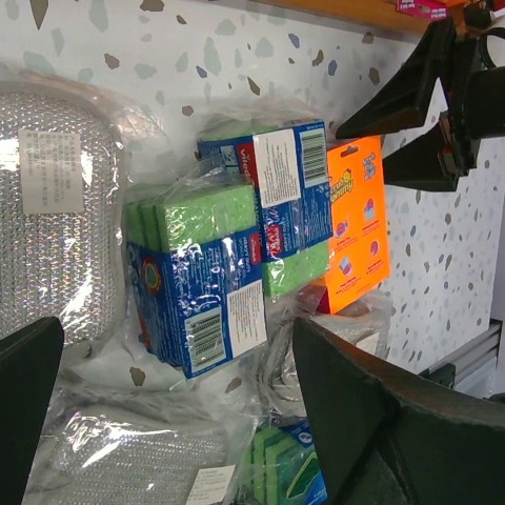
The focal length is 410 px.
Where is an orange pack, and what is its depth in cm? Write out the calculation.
Location: (358, 244)
Endpoints: (353, 141), (353, 301)
Size in pixels = 301 - 141 = 160 px
True size ≈ 15.2 cm
Depth = focal length * true size / size in pixels = 410 * 15.2 / 160 = 39.0 cm
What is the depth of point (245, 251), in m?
0.279
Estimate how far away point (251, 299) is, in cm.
29.1
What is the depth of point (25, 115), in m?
0.193
